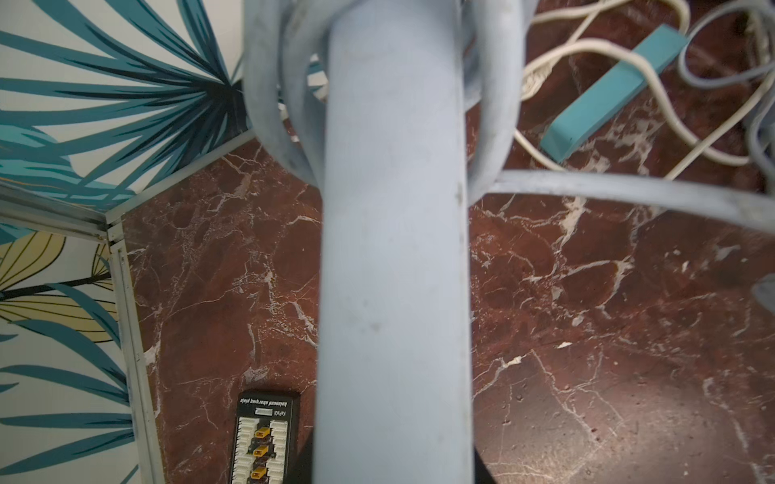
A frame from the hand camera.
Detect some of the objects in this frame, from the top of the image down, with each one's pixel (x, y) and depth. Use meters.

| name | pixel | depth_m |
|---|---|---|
| teal rectangular block | [600, 103] | 0.277 |
| black charging board | [266, 433] | 0.292 |

